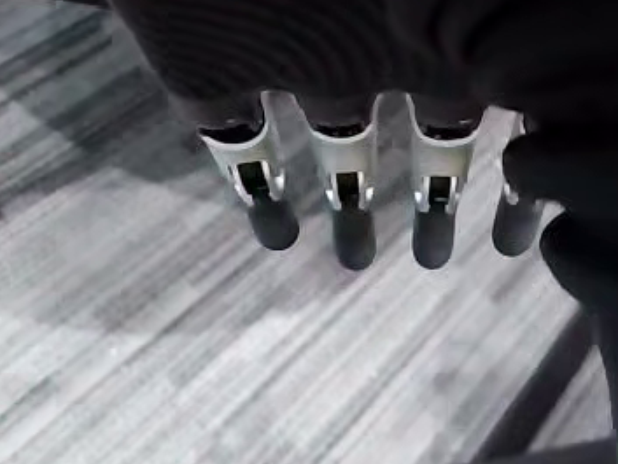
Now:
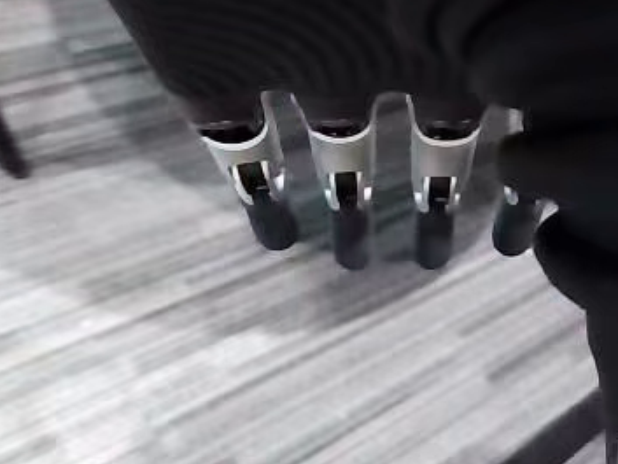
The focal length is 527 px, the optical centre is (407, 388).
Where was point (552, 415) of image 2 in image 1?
[562, 320]
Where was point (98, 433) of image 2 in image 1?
[163, 451]
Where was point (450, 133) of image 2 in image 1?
on the gripper
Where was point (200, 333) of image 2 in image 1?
[221, 331]
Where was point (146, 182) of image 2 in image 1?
[116, 191]
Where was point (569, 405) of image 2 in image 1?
[575, 305]
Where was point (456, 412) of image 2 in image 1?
[476, 341]
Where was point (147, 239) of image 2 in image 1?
[139, 251]
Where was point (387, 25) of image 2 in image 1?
on the gripper
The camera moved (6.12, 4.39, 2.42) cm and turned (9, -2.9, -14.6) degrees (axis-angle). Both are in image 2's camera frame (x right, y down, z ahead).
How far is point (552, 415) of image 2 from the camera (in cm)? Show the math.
Match in image 1: (562, 320)
Lens distortion: small
Without the rotation = (562, 320) rotated by (-9, 2.9, 14.6) degrees = (593, 447)
Disparity in x = 593 - 552 = 41 px
Pixels from centre = 593 - 407 = 186 px
Depth = (focal length × move right - pixels from centre × move ahead) / disparity = (527 × 6.12 - 186 × 2.42) / 41 = (3225.24 - 450.12) / 41 = 2775.12 / 41 = 67.7 cm
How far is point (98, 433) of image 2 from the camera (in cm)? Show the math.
Match in image 1: (163, 451)
Lens distortion: small
Without the rotation = (163, 451) rotated by (-9, 2.9, 14.6) degrees = (171, 473)
Disparity in x = 171 - 98 = 73 px
Pixels from centre = 171 - 407 = -236 px
Depth = (focal length × move right - pixels from centre × move ahead) / disparity = (527 × 6.12 - (-236) × 2.42) / 73 = (3225.24 - (-571.12)) / 73 = 3796.36 / 73 = 52.0 cm
